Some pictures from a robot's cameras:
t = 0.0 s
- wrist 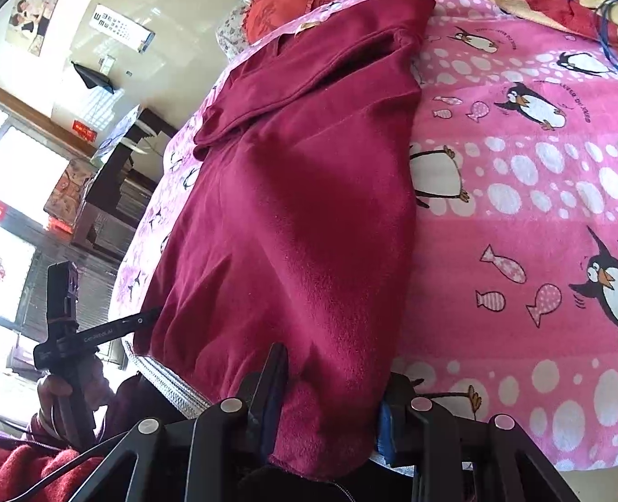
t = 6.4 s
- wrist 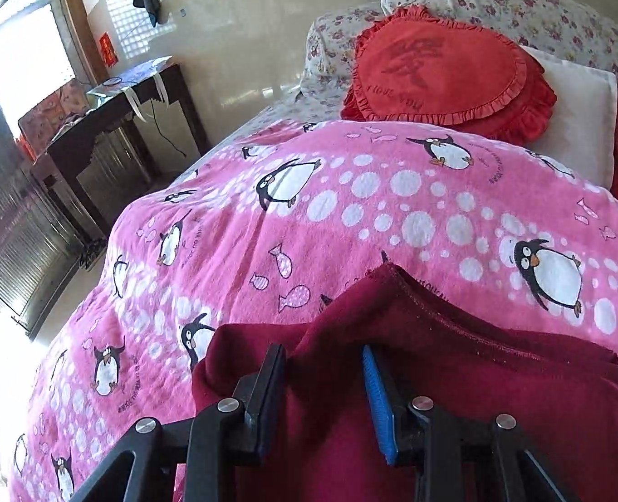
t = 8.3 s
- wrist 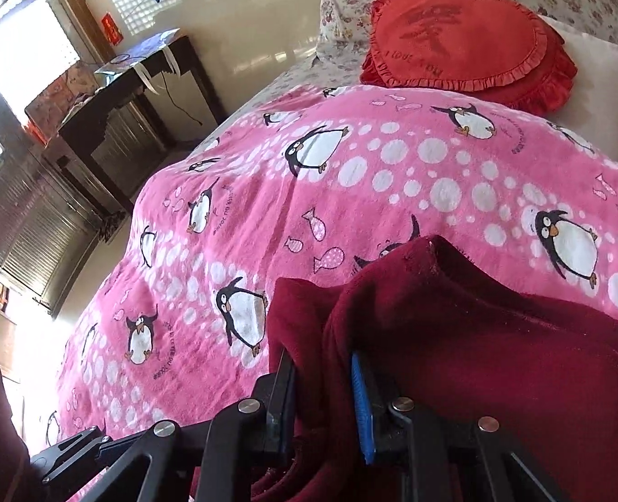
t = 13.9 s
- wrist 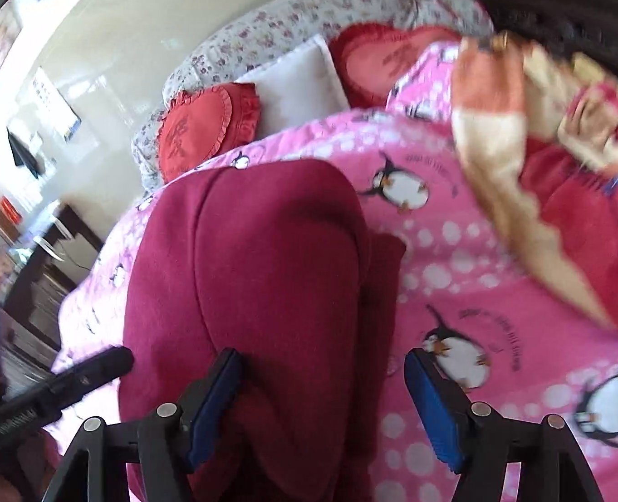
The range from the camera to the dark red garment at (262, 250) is 126 mm.
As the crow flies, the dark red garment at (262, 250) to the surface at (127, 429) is 93 mm.
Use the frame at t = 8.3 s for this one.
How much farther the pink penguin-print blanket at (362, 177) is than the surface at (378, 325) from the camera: 67 mm.
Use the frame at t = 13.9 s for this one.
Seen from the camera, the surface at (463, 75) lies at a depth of 228 mm.
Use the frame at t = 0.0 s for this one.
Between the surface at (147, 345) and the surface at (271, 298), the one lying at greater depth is the surface at (147, 345).
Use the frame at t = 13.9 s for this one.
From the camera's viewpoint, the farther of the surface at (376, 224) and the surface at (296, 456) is the surface at (376, 224).
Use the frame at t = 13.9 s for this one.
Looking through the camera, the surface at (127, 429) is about 59 mm away.
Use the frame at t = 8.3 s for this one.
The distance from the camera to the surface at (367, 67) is 513 mm.
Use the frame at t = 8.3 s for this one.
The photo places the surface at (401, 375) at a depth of 104 mm.
